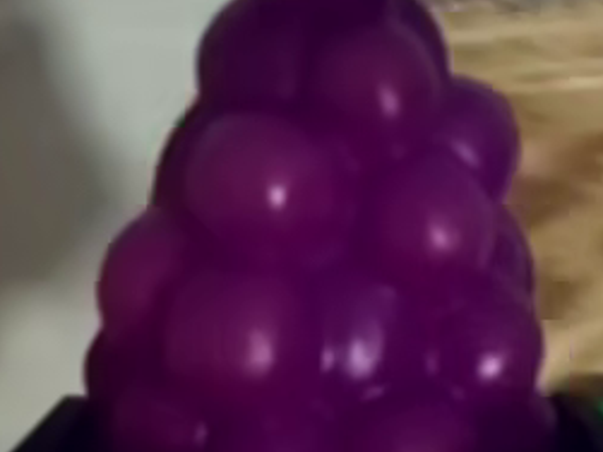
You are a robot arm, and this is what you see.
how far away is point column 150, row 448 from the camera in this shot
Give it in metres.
0.105 metres or so.

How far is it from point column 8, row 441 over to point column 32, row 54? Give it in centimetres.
About 15.3 centimetres, straight-line.

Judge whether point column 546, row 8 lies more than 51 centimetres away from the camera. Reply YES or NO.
NO

